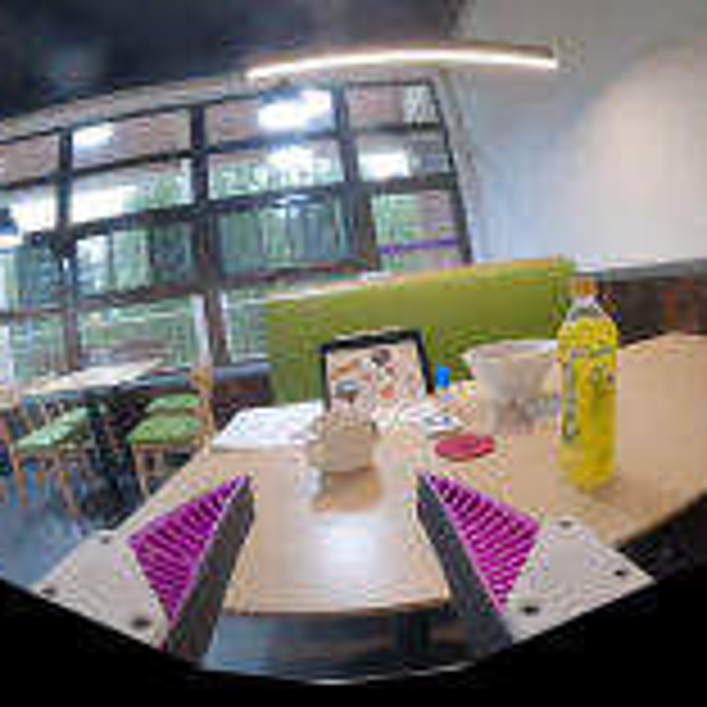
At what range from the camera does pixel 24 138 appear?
7.969 feet

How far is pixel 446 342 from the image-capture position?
58.30 inches

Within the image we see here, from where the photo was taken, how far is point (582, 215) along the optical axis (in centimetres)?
165.1

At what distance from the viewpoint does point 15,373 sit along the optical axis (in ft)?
9.123

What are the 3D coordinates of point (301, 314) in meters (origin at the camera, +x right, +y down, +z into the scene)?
(-0.192, -0.142, 1.454)

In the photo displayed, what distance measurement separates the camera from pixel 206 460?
0.624 m

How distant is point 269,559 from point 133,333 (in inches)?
130.87

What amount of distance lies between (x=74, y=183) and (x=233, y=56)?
188.1 centimetres

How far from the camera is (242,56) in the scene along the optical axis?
2.576 meters

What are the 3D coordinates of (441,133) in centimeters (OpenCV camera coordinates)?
(85.2, -202.5, 321.9)

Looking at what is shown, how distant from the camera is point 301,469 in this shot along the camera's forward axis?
558 millimetres

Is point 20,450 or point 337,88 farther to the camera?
point 337,88

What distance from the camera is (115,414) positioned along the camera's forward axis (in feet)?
9.163

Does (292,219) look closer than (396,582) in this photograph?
No

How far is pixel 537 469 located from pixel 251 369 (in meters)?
2.783

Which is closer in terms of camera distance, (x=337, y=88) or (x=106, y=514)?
(x=106, y=514)

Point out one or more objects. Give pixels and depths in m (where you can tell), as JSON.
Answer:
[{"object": "white bowl", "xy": [509, 373], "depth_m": 0.660}, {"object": "desk", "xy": [686, 419]}]

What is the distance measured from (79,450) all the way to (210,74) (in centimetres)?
329.9
